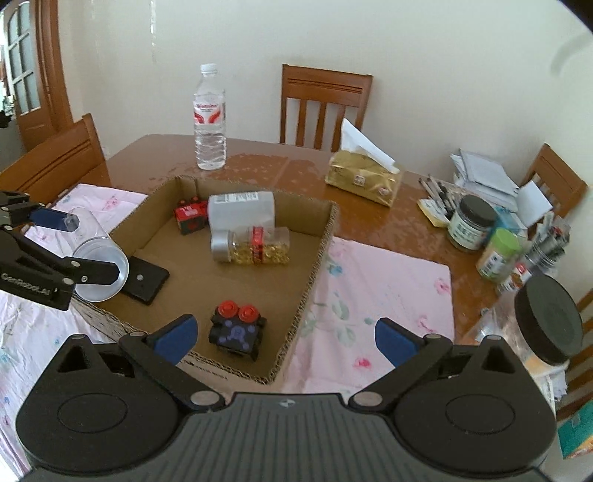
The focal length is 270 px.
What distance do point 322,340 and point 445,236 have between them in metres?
0.31

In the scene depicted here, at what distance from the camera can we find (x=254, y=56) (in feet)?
3.31

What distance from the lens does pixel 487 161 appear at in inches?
37.88

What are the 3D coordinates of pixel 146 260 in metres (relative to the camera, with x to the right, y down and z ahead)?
(-0.188, 0.008, 0.333)

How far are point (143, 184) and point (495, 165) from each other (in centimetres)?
135.1

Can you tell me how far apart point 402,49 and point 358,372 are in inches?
46.91

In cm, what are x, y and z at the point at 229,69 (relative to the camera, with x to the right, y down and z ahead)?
(-27.5, -87.7, 107.4)

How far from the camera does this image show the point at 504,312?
203 millimetres

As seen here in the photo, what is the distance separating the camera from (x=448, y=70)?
82.1 centimetres

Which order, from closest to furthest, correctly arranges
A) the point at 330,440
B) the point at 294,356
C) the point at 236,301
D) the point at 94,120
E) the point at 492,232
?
the point at 330,440 < the point at 294,356 < the point at 236,301 < the point at 492,232 < the point at 94,120

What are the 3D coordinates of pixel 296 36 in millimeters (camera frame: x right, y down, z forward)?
(39, -930, 903)

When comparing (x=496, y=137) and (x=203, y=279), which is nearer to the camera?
(x=203, y=279)

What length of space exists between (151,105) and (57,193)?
3.481ft

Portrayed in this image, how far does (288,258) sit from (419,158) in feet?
3.69

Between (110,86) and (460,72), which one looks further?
(110,86)

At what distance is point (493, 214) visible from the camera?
0.36 metres

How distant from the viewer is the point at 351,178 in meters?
0.48

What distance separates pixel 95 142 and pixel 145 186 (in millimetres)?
285

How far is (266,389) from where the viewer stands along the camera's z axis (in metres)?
0.18

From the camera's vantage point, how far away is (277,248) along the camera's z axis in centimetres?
32.0

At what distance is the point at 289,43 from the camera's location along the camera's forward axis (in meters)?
0.94

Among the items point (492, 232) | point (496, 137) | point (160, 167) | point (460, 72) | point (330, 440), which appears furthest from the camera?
point (496, 137)

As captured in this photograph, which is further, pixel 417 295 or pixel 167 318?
pixel 417 295
